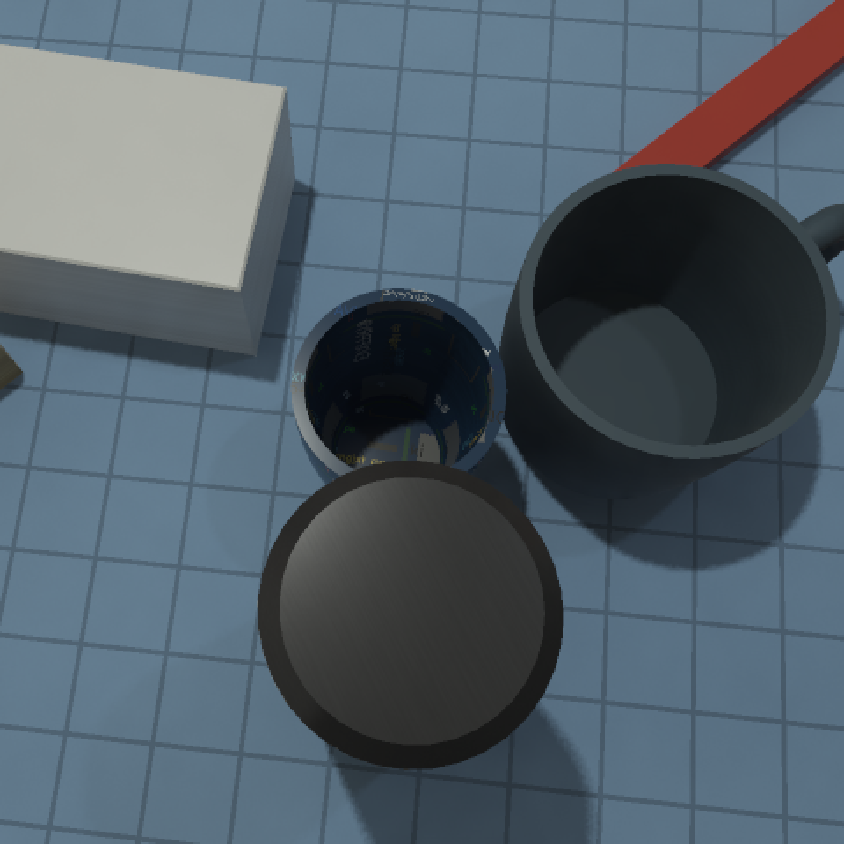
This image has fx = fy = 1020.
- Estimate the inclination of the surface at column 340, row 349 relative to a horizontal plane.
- 87 degrees
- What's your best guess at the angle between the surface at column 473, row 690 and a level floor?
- 0 degrees
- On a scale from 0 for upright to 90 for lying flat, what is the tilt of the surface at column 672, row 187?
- 0 degrees
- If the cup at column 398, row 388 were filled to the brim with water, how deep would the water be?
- 0.07 m
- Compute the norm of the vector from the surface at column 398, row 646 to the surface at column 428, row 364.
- 0.13 m
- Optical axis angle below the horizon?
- 73 degrees
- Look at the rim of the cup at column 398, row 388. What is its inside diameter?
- 0.05 m
